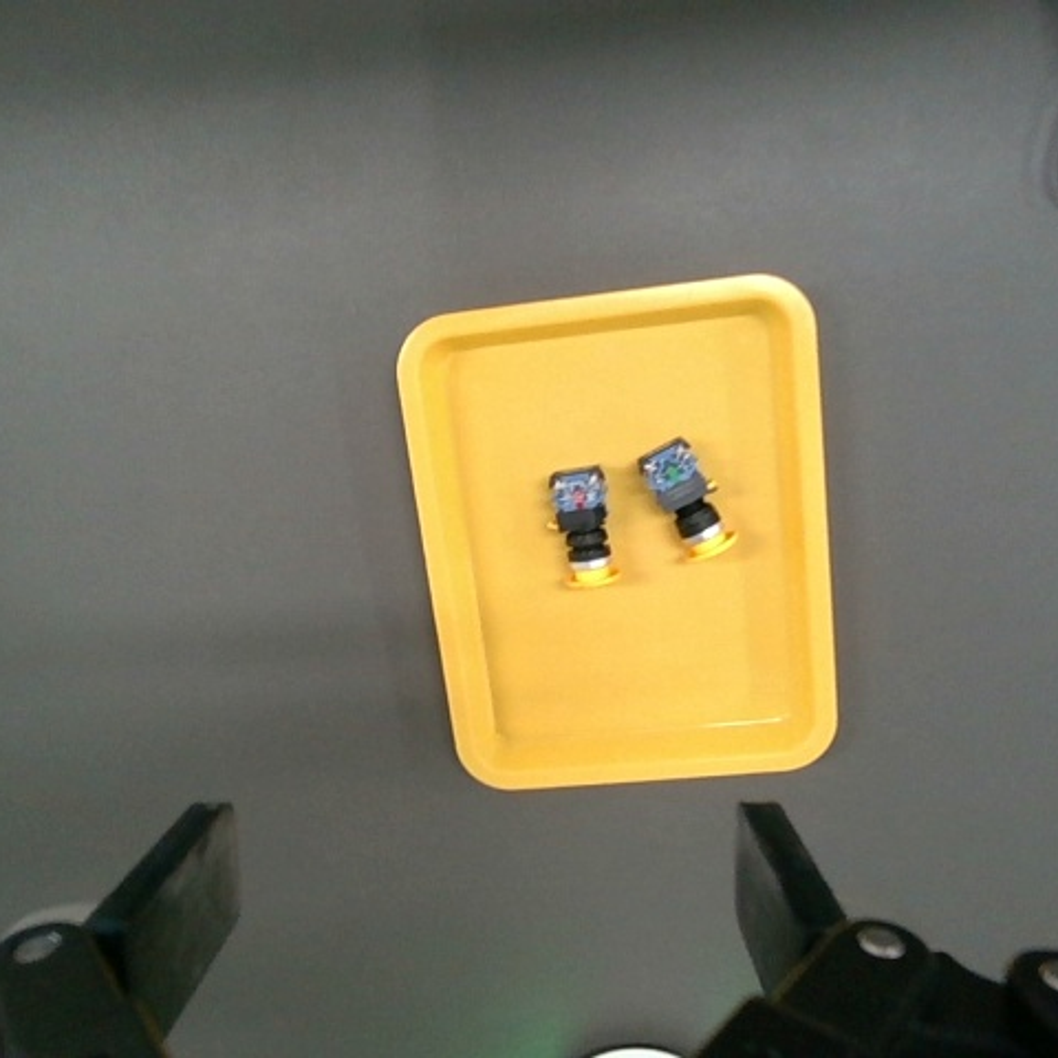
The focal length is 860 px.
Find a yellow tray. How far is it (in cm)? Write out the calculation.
Pixel: (679, 671)
Edges: (602, 296), (638, 779)
Apparent size = sqrt((638 - 602)**2 + (779 - 296)**2) = 484 px
Actual size ~ 33.4 cm
Distance = focal length * actual size / apparent size = 860 * 33.4 / 484 = 59.3 cm
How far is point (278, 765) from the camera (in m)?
0.664
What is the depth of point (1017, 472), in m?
0.561
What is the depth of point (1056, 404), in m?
0.549
